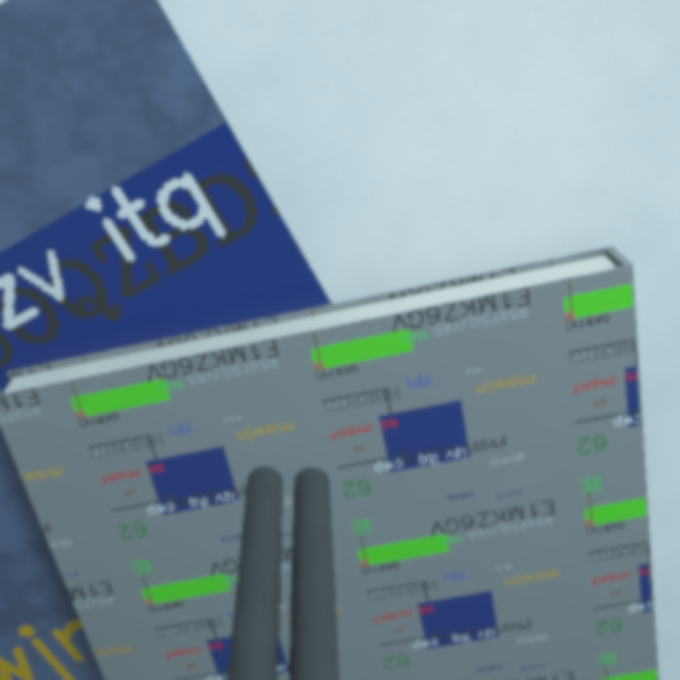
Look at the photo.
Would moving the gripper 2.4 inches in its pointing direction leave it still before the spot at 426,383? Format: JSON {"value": true}
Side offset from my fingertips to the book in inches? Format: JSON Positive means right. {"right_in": 1.4}
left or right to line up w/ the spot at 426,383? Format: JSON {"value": "right"}
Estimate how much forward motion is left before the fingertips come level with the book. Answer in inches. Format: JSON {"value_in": 4.9}
